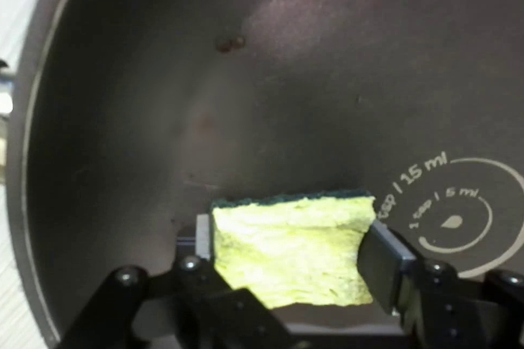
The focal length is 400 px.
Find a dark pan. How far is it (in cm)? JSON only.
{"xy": [123, 124], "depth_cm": 15.7}
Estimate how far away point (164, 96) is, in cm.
15.6
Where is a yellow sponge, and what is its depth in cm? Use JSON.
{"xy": [295, 253], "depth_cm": 15.2}
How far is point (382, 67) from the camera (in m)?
0.142
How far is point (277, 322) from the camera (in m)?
0.091
